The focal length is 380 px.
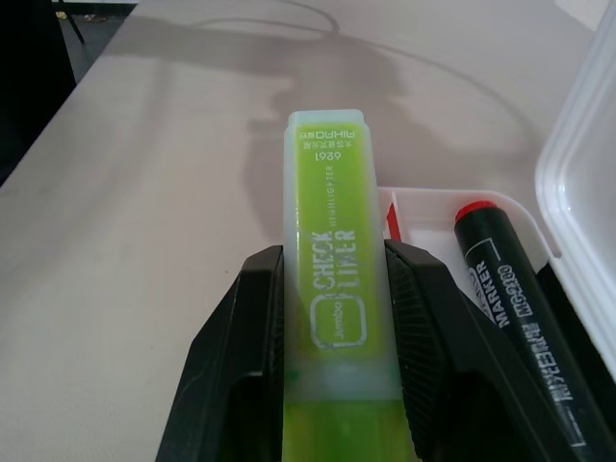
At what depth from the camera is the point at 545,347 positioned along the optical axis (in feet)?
0.356

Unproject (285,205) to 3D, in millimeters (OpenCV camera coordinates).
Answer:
(-5, -7, 102)

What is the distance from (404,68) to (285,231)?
0.669ft

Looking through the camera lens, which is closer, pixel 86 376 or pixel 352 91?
pixel 86 376

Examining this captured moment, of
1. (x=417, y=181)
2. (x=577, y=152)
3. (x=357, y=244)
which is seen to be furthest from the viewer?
(x=417, y=181)

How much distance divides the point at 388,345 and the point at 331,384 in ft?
0.048

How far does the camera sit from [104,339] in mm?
118

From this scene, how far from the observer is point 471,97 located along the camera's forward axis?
229mm

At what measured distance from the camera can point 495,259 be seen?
0.129m

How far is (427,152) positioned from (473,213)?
57mm

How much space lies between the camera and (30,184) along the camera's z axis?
0.556 ft

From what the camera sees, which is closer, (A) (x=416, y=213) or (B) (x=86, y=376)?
(B) (x=86, y=376)

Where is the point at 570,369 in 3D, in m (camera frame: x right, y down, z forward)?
(0.075, 0.039, 0.104)

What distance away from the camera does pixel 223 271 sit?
137mm

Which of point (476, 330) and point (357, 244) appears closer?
point (476, 330)

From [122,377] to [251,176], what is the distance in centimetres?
9.9

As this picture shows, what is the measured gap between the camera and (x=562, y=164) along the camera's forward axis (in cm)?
13.5

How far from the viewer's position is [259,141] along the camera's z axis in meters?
0.194

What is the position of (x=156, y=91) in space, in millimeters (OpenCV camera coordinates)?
(-89, -84, 229)

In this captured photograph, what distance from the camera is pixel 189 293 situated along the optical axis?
13.1 centimetres

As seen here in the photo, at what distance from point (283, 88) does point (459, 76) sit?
0.385 ft

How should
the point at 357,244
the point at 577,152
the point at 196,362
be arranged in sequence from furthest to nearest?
the point at 577,152 → the point at 357,244 → the point at 196,362

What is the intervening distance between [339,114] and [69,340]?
11.0 cm
